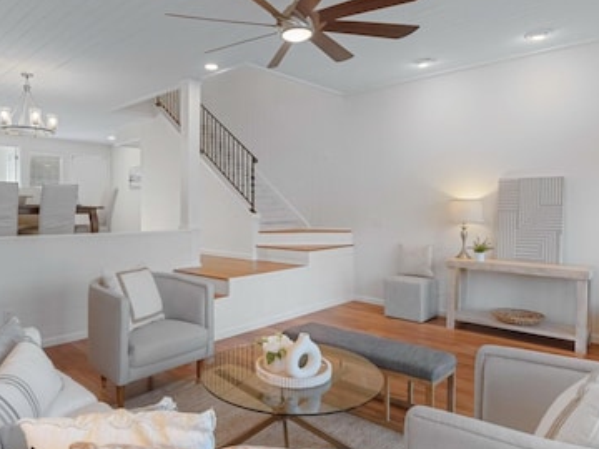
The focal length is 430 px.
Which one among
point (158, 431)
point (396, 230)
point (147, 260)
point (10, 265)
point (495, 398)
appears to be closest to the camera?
point (158, 431)

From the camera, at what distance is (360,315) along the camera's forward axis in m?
5.28

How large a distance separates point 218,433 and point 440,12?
11.5 feet

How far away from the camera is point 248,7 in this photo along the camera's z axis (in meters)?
3.24

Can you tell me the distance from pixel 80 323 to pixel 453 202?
4093 mm

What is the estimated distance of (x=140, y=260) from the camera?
4536 mm

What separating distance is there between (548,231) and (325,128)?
10.8ft

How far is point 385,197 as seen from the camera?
584cm

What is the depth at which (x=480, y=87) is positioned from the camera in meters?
5.06

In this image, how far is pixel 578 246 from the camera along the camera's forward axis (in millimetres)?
4564

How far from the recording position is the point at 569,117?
180 inches

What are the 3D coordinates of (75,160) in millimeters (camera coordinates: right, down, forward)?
(-5251, -1504, 9490)

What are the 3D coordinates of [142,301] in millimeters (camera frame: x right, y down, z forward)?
(-1121, 541, 2940)

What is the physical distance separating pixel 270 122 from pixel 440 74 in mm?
2925

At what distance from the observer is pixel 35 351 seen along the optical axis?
1.57m

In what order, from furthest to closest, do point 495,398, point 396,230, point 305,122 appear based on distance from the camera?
1. point 305,122
2. point 396,230
3. point 495,398

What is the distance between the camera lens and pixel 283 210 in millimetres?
6948

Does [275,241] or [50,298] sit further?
[275,241]

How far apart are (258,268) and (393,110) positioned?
2730 millimetres

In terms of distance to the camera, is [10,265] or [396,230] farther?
[396,230]

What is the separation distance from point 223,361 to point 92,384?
3.74ft

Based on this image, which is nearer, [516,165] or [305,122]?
[516,165]

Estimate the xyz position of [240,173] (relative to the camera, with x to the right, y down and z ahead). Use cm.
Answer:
(-102, -85, 705)
